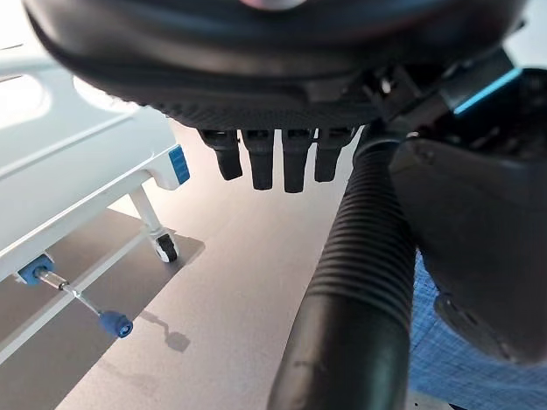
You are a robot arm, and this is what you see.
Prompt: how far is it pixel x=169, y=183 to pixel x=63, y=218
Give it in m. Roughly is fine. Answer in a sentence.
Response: Between pixel x=169, y=183 and pixel x=63, y=218, the distance is 0.17 metres.

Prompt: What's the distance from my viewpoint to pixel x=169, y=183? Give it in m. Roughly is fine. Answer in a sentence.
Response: The camera is separated from pixel x=169, y=183 by 0.50 metres.

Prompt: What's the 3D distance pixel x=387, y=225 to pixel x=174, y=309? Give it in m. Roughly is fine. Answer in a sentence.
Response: A straight line from pixel x=387, y=225 to pixel x=174, y=309 would be 0.58 metres long.

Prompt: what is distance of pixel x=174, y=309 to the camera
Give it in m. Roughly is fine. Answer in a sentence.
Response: Relative to the camera, pixel x=174, y=309 sits at a depth of 0.55 metres.

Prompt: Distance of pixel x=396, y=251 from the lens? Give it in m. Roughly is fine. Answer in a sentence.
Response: From where the picture was taken, pixel x=396, y=251 is about 0.06 metres away.

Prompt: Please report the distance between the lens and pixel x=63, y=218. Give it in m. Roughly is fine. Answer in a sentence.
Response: Pixel x=63, y=218 sits 0.38 metres from the camera.

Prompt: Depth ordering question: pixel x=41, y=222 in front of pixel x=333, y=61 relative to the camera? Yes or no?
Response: No

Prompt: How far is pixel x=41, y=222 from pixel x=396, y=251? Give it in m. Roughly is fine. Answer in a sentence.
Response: Pixel x=41, y=222 and pixel x=396, y=251 are 0.46 metres apart.

